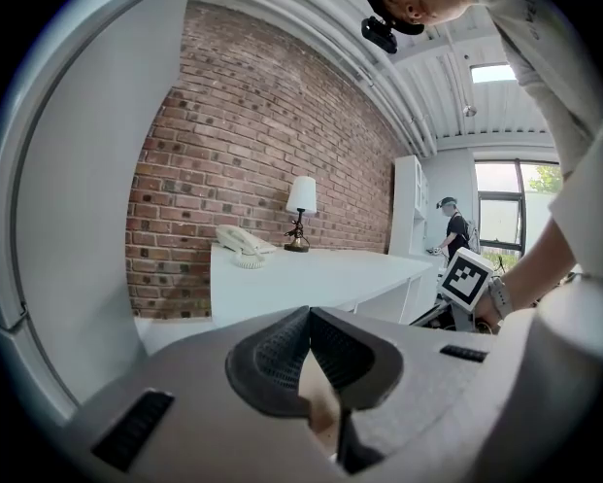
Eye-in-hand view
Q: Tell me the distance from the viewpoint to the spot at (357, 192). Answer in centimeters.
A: ~118.0 centimeters
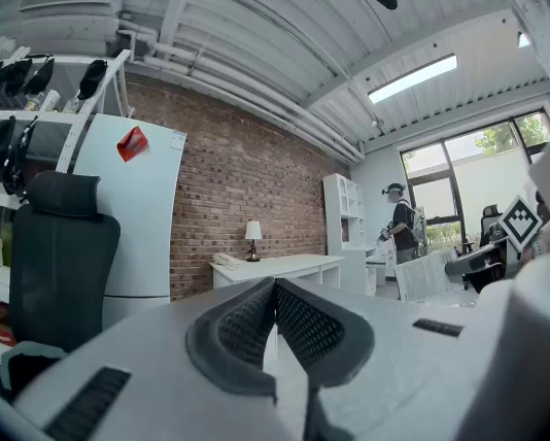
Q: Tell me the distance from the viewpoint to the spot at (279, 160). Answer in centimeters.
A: ~191.4 centimeters
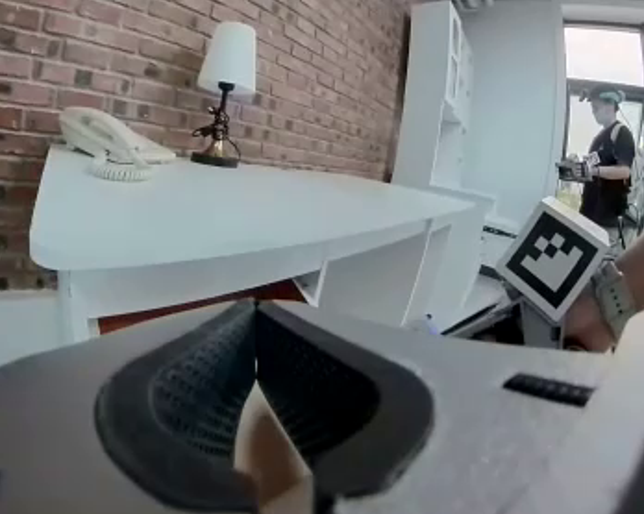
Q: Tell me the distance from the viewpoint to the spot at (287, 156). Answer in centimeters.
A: ~102.0 centimeters
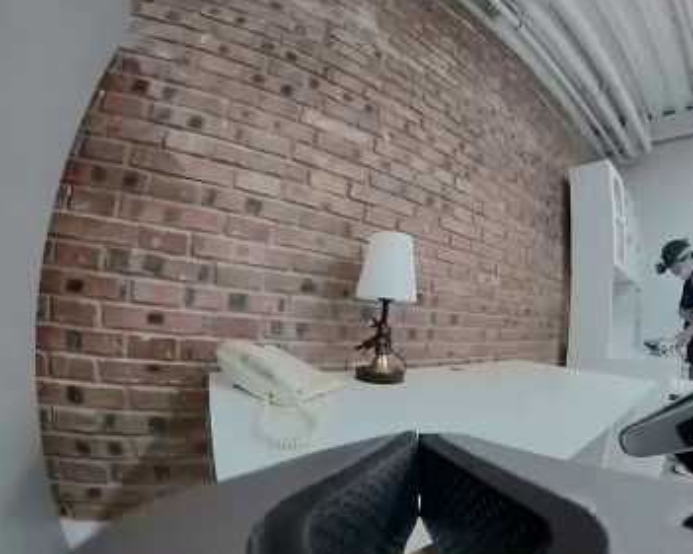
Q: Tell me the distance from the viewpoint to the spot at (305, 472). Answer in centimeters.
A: ~8.2 centimeters
